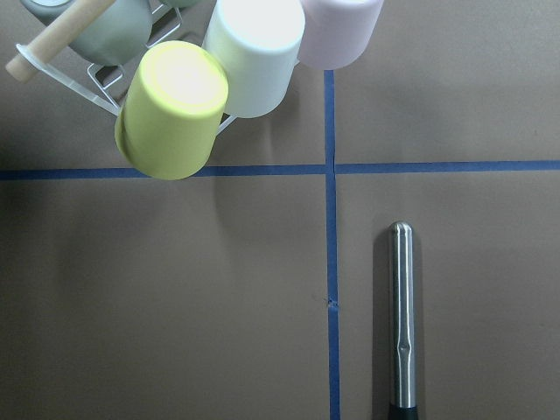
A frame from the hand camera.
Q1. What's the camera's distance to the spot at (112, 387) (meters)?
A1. 0.403 m

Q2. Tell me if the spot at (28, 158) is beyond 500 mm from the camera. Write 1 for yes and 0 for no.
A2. 0

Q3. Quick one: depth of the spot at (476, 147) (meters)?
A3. 0.404 m

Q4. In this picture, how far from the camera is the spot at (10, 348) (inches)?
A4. 15.9 in

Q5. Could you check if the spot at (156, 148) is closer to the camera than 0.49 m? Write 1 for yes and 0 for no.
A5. 1

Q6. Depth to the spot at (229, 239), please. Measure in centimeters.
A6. 40.5 cm

